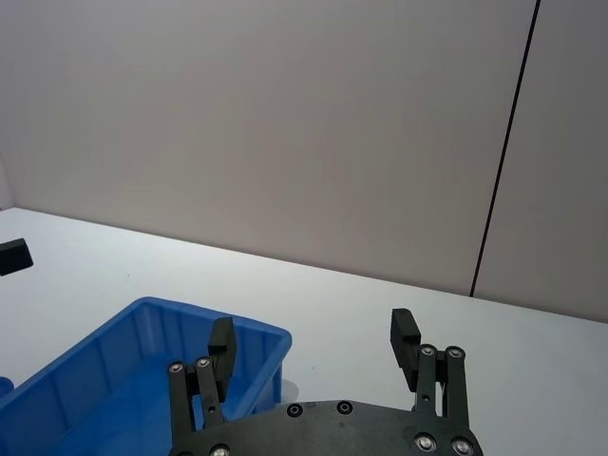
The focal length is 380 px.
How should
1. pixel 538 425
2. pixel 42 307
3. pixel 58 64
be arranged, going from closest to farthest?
pixel 538 425
pixel 42 307
pixel 58 64

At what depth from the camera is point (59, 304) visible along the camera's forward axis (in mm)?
511

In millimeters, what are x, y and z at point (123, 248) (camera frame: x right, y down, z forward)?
(-318, 36, 668)

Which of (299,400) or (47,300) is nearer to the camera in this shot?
(299,400)

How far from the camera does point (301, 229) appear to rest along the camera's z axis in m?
0.615

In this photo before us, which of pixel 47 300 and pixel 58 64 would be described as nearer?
pixel 47 300

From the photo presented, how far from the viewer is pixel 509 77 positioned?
43.9 cm

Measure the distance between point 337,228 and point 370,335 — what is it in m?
0.187

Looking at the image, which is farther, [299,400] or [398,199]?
[398,199]

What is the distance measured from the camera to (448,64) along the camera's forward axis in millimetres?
458

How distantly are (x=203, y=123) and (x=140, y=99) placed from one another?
0.429 ft

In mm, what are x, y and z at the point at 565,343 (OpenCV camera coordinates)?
(321, 140, 450)

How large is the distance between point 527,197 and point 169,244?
1.899 ft

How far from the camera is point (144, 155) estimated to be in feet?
2.228

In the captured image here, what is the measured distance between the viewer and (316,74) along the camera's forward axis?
0.521 m

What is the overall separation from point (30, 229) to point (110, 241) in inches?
7.43

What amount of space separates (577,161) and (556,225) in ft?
0.274

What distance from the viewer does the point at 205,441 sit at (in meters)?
0.097

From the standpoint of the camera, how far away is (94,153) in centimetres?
72.0

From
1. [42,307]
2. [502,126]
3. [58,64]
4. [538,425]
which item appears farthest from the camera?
[58,64]

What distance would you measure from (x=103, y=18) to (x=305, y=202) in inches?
17.63

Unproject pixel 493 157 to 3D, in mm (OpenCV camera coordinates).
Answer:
(246, -91, 475)

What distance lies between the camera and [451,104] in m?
0.472
